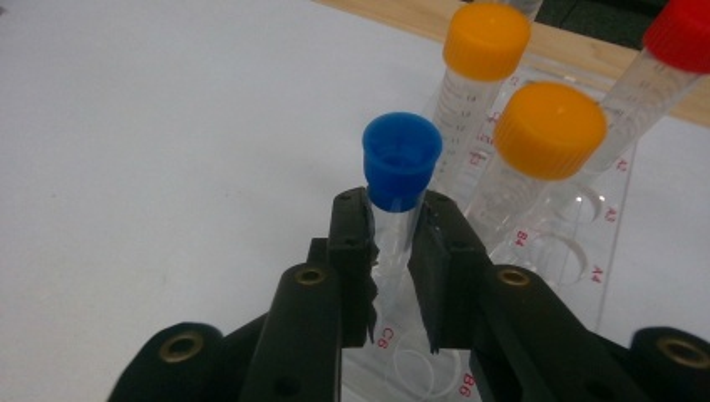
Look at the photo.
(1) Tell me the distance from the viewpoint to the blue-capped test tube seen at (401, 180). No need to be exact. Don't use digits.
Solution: six centimetres
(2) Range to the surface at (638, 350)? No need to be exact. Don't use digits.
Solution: six centimetres
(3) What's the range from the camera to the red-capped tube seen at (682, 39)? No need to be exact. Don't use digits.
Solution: nine centimetres
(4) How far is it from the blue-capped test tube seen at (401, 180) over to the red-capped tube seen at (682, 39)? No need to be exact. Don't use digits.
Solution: eight centimetres
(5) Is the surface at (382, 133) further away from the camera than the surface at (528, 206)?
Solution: no
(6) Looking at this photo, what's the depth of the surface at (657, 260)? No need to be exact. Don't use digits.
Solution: nineteen centimetres
